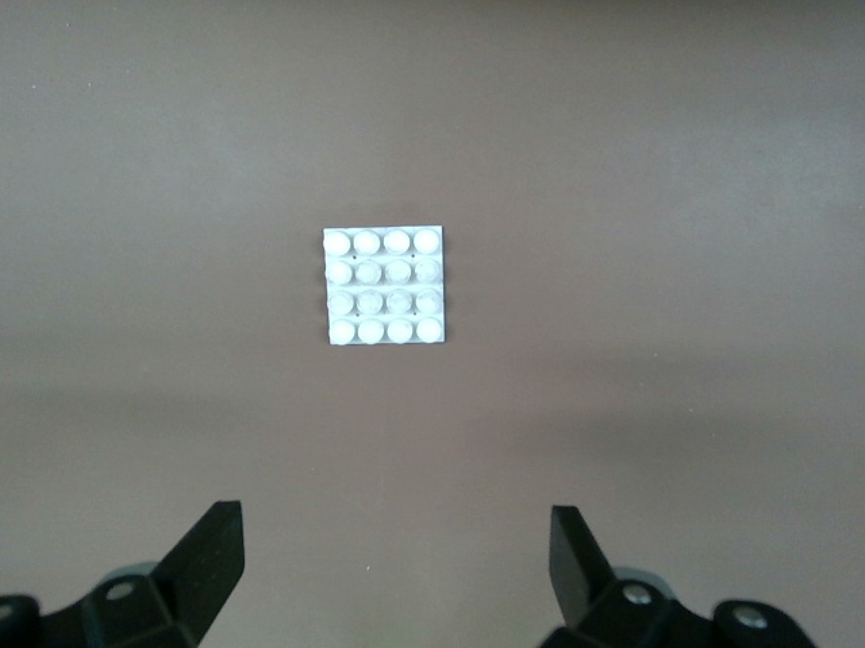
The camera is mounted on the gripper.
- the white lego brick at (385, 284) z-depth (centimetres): 57.3
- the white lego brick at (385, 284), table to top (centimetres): 1.6
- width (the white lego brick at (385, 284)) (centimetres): 12.5
